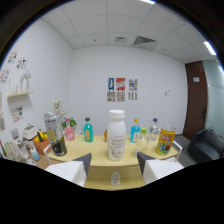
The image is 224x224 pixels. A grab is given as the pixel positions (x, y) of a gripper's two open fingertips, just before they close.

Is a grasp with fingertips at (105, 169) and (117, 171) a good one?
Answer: No

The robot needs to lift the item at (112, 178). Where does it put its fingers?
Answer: [[107, 176], [124, 176]]

